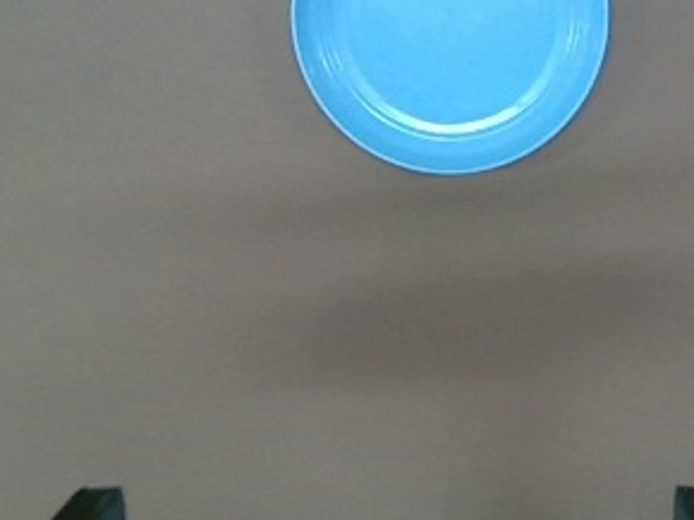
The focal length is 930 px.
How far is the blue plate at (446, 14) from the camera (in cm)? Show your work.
Physical span ≈ 19.6 cm
Opposite edges: (293, 14), (606, 14)
Span in the image = 606 − 293 = 313 px
Distance = focal length × physical span ÷ span in the image = 930 × 19.6 ÷ 313 = 58.2 cm
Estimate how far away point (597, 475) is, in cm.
67.2
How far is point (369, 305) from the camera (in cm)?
64.4
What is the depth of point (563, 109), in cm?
59.2
